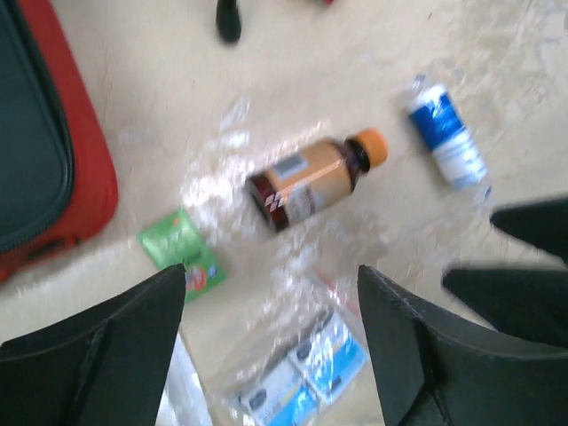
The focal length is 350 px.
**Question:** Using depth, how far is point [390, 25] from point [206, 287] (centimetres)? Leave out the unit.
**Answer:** 26.0

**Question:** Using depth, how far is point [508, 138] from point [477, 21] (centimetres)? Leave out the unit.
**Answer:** 11.0

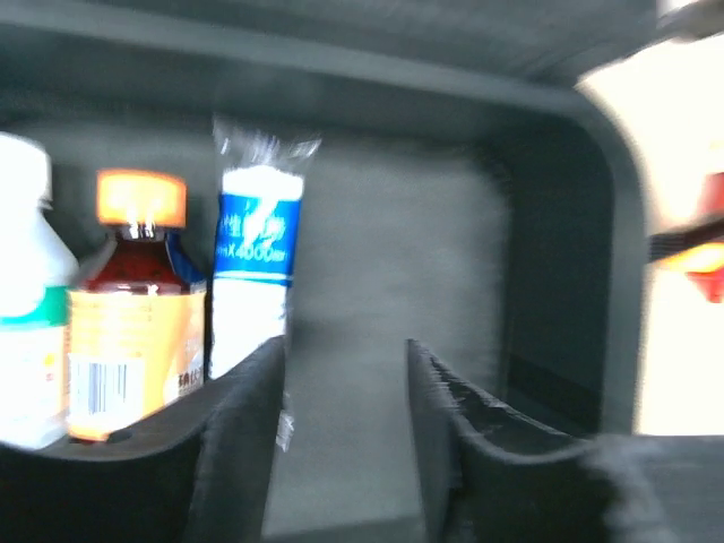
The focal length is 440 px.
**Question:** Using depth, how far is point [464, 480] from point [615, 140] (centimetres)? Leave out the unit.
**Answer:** 13.8

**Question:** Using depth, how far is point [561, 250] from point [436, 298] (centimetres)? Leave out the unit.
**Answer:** 6.0

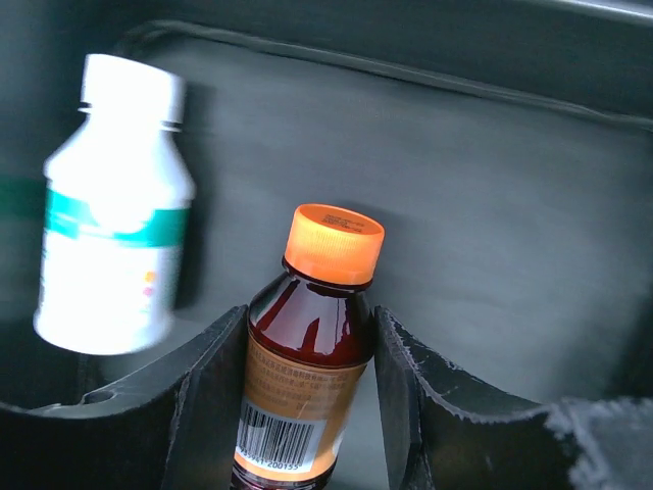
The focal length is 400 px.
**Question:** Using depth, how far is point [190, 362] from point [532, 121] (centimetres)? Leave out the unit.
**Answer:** 14.6

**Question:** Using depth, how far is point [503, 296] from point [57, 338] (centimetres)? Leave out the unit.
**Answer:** 17.2

